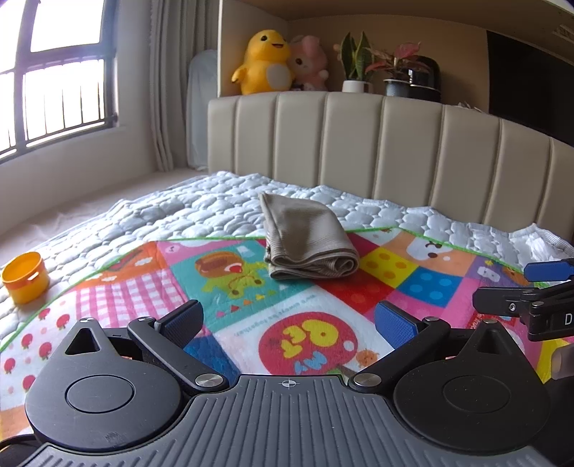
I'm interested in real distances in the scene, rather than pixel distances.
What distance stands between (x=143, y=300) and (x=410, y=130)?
2.622ft

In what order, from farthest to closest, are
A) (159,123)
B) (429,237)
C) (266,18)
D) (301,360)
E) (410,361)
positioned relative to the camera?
(159,123)
(266,18)
(429,237)
(301,360)
(410,361)

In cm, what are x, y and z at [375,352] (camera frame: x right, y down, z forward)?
(11.6, 15.2, 32.1)

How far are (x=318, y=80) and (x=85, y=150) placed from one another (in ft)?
4.68

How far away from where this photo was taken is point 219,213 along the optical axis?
722 mm

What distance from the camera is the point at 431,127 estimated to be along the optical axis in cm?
66.2

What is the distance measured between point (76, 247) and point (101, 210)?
656 millimetres

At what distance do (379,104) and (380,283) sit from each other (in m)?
0.57

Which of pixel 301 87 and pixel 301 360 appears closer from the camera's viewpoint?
pixel 301 360

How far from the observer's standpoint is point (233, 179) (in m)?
0.99

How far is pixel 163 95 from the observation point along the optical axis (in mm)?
1499

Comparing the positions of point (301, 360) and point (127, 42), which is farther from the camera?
point (127, 42)

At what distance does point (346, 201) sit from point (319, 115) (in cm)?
30.4

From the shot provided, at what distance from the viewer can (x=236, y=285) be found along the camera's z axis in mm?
443

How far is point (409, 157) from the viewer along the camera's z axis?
0.73 meters

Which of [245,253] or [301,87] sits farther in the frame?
[301,87]

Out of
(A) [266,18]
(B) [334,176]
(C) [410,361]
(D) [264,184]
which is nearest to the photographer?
(C) [410,361]

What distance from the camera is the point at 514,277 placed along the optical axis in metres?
0.39

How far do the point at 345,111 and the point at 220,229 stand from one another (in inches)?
21.22

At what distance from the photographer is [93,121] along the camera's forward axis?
4.157 ft

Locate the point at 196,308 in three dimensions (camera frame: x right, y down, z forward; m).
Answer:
(-0.050, 0.038, 0.138)

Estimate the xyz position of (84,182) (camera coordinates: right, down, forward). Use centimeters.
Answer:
(-125.2, -34.0, 127.8)

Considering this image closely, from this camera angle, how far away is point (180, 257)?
1.668 ft
